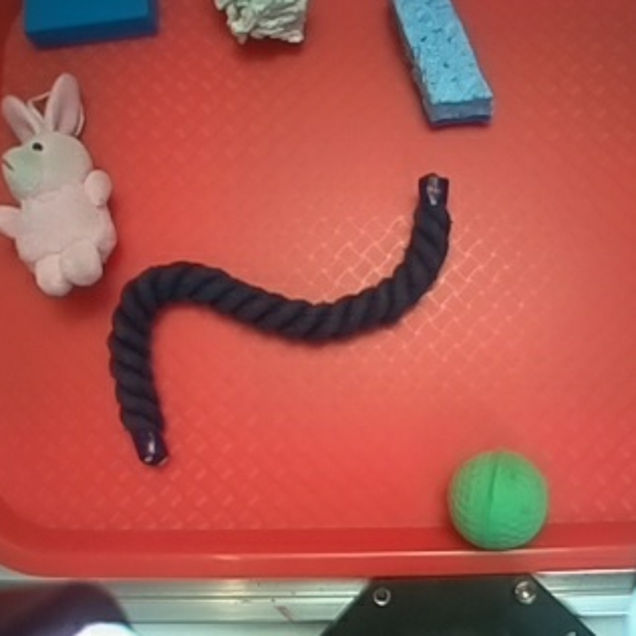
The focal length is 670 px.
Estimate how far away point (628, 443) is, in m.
0.283
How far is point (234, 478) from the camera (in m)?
0.279
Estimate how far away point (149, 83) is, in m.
0.298
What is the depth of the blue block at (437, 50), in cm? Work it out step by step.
True size: about 2.6 cm
Opposite edges: (410, 60), (467, 40)
Size in pixels = sqrt((467 - 410)^2 + (60 - 40)^2) = 60 px
Depth = focal length * true size / size in pixels = 670 * 2.6 / 60 = 29.0 cm
